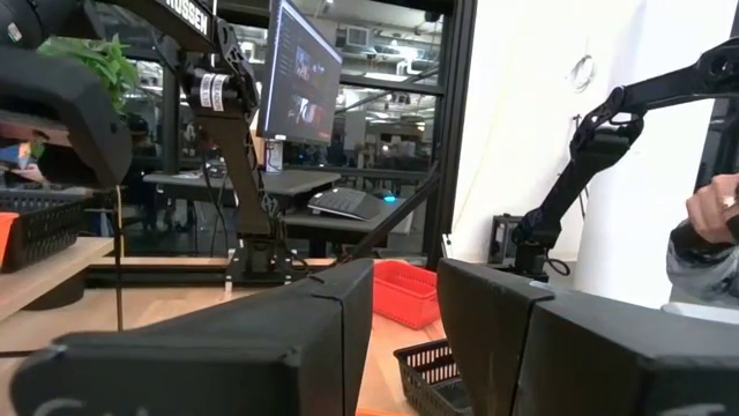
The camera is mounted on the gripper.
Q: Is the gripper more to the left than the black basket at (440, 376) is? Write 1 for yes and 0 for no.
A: 1
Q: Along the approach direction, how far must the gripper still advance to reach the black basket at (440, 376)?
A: About 25.8 centimetres.
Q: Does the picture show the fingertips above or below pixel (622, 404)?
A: Above.
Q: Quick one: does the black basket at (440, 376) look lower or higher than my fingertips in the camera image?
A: Lower.
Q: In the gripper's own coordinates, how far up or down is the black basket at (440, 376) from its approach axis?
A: Down: 28.5 centimetres.
